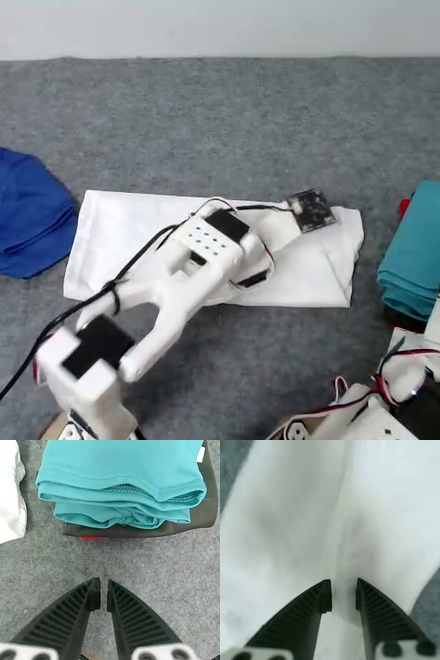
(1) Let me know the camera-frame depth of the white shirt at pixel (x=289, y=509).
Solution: 0.147 m
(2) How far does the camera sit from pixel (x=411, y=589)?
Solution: 0.138 m
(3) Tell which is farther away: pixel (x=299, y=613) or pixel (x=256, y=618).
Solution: Pixel (x=256, y=618)
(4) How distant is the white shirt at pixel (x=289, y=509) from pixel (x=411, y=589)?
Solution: 0.101 m
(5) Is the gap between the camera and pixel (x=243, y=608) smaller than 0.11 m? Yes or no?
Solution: No
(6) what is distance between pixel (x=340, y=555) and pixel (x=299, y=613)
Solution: 0.052 m
